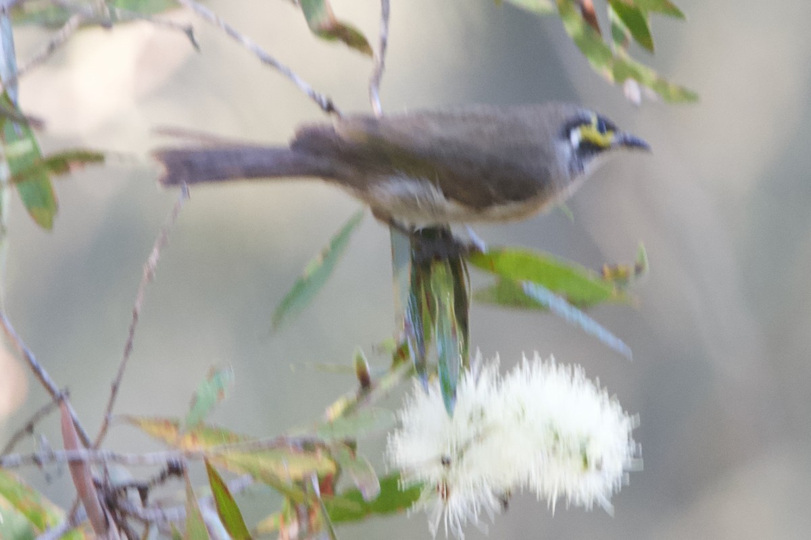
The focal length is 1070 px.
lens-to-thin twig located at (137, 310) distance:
312 millimeters
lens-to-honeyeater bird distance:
350 millimeters
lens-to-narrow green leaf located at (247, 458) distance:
302 millimeters
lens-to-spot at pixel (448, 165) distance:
352 millimeters
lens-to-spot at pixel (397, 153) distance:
345 millimeters
